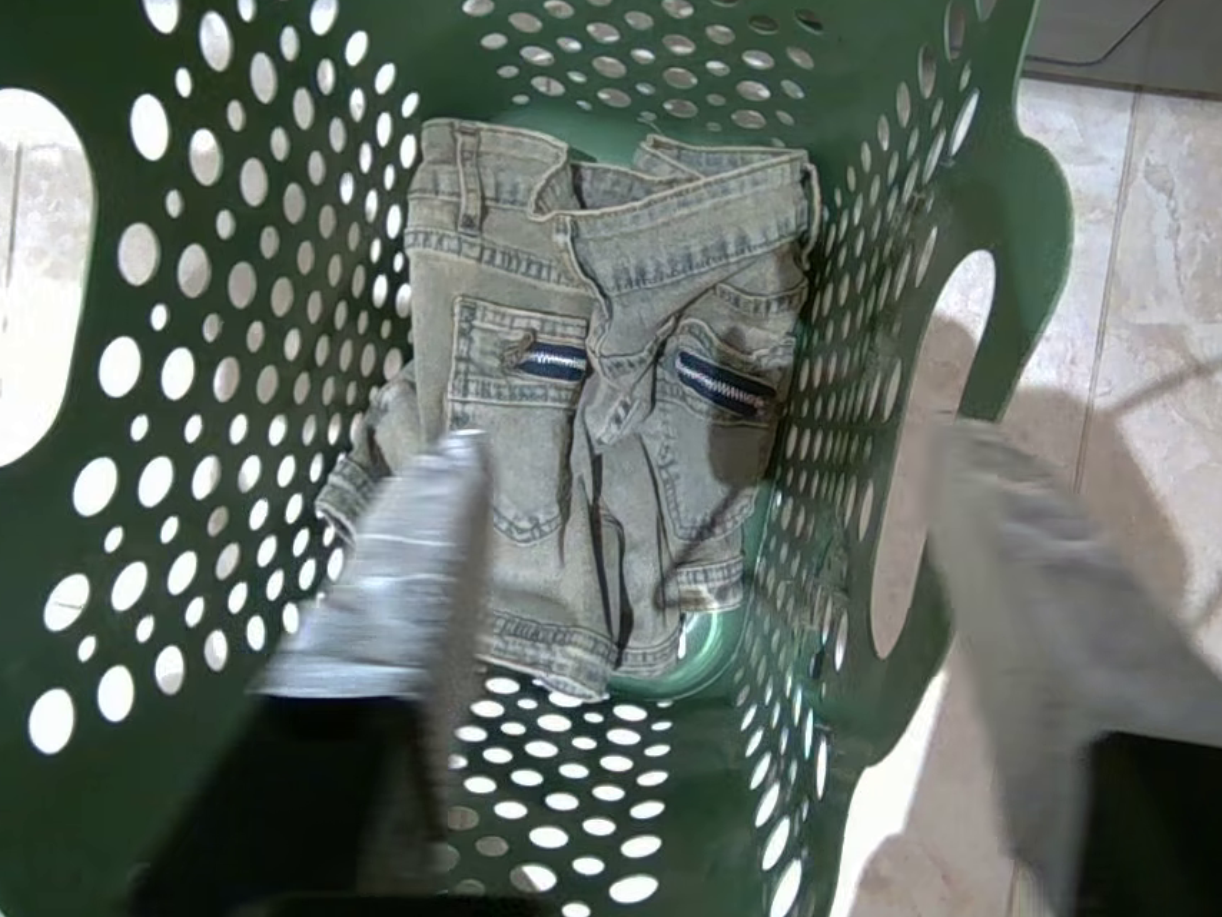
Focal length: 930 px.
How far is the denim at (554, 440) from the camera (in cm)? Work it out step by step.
Actual size ≈ 26.7 cm
Opposite edges: (505, 666), (615, 166)
Size in the image = sqrt((615 - 505)^2 + (666 - 166)^2) = 512 px
Depth = focal length * actual size / size in the image = 930 * 26.7 / 512 = 48.5 cm
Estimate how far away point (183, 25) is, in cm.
30.2
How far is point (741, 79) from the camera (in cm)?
44.5
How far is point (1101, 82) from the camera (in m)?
0.521
